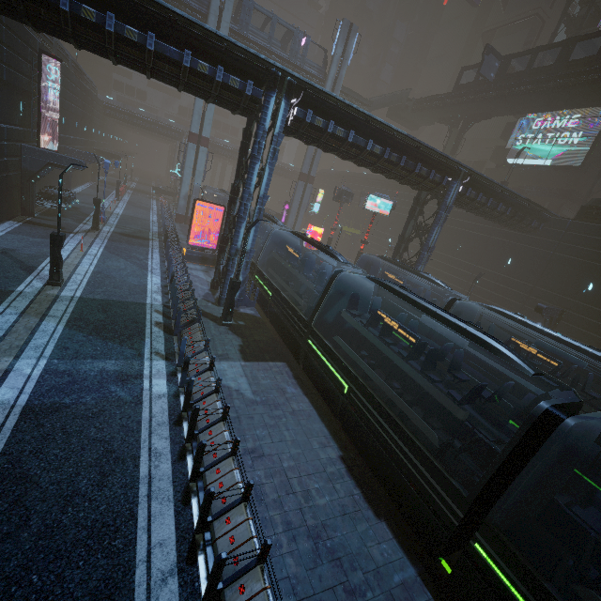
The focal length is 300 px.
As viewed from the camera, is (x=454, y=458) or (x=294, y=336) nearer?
(x=454, y=458)

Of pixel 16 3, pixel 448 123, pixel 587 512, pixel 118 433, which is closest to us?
pixel 587 512

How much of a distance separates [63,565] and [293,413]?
6.78m

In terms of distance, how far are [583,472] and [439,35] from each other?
7828 cm

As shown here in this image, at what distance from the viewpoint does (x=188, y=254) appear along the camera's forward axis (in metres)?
23.1

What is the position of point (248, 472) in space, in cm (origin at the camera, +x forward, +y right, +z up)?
(808, -140, -463)

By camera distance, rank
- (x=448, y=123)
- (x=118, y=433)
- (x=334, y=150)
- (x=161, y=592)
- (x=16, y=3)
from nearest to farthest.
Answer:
(x=161, y=592) < (x=118, y=433) < (x=16, y=3) < (x=334, y=150) < (x=448, y=123)

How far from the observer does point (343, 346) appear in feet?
37.1

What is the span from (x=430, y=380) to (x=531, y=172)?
42730 millimetres

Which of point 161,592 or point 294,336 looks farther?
point 294,336

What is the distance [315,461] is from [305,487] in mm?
1016

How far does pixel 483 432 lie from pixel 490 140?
2205 inches

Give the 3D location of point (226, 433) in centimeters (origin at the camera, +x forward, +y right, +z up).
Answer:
(816, -200, -361)

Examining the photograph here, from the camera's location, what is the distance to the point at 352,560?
6812 millimetres

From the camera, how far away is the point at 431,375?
842 centimetres

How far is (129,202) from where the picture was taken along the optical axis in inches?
1566

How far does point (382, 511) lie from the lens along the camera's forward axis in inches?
323

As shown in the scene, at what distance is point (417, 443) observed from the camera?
779cm

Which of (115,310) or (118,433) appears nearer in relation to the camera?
(118,433)

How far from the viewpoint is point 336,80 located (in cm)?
3662

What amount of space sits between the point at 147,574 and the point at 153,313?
429 inches

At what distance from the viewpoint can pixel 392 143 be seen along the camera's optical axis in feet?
57.1

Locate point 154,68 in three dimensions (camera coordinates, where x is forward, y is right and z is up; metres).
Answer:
(12.57, -6.11, 9.72)
